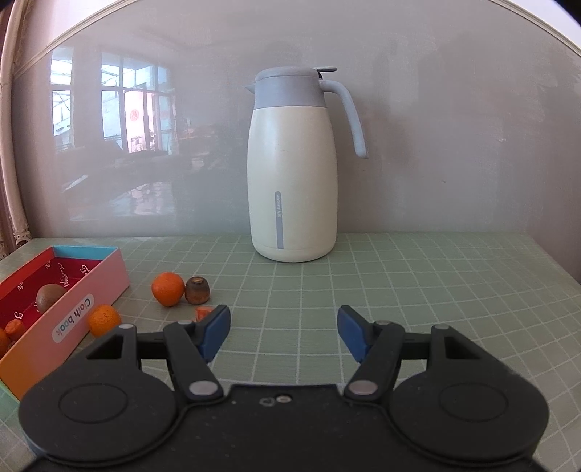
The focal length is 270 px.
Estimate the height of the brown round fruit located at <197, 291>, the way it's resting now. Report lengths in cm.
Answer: 2.6 cm
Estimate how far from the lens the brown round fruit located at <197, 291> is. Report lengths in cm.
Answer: 28.5 cm
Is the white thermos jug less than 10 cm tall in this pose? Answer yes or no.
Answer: No
